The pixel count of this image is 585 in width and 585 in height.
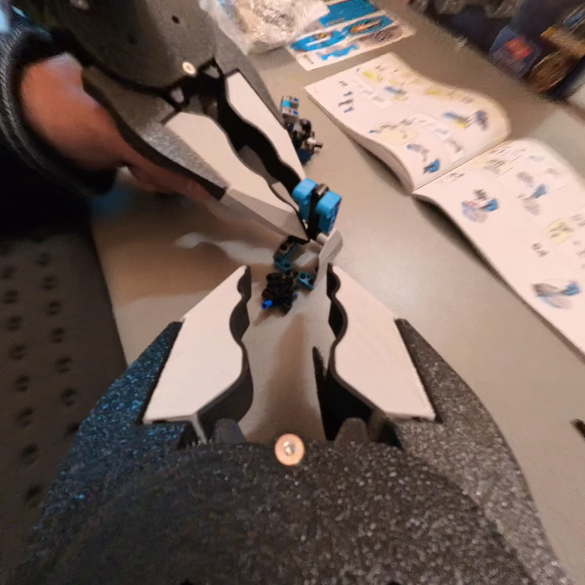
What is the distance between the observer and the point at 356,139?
0.254 m

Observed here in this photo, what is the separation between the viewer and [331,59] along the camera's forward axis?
0.308 meters

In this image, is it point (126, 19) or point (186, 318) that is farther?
point (126, 19)

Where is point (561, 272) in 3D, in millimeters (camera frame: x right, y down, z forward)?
(214, -16, 195)

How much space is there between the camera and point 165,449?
55 mm

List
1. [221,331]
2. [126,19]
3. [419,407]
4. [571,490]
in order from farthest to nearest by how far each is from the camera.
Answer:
[571,490]
[126,19]
[221,331]
[419,407]

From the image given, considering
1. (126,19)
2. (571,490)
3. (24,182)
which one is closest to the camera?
(126,19)

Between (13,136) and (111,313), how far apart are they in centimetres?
11.6

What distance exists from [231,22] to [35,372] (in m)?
0.401

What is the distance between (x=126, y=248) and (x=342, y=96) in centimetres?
27.9

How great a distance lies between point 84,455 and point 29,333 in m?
0.170

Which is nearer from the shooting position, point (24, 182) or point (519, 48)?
point (24, 182)

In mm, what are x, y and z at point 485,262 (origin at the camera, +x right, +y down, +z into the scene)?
(159, -25, 203)

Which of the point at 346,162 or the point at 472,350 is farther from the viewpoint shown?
the point at 346,162

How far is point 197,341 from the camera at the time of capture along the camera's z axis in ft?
0.271

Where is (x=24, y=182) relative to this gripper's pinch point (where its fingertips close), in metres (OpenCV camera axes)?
(-0.185, -0.061, 0.018)

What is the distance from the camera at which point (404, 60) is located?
30.8 centimetres

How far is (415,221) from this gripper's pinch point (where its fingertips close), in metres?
0.138

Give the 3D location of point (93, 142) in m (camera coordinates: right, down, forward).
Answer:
(-0.121, -0.091, 0.149)

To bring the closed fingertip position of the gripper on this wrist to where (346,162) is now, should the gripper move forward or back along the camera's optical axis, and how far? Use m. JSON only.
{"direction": "forward", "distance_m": 0.094}

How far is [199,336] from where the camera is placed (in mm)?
85

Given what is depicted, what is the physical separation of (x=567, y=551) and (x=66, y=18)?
0.354 meters

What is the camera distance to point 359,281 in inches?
7.80

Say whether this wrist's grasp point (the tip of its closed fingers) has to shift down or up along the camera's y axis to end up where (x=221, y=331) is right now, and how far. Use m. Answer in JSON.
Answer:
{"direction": "down", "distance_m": 0.029}

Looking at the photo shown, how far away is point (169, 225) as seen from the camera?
8.60 inches

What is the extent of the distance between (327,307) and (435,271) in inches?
3.73

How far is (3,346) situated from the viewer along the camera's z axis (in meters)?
0.160
